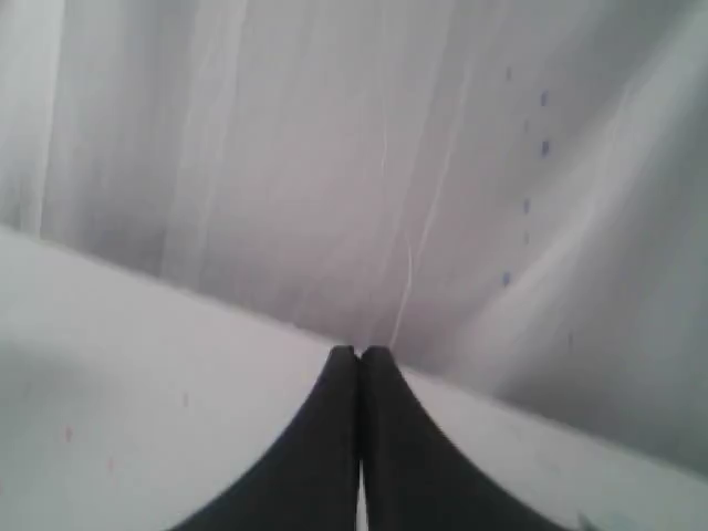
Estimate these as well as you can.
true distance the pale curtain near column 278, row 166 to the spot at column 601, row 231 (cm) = 47.2
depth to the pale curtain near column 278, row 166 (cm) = 79.6
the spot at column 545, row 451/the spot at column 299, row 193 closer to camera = spot at column 545, row 451
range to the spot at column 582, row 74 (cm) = 72.0
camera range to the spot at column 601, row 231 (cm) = 77.9
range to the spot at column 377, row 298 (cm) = 83.3
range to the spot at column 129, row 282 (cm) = 71.7
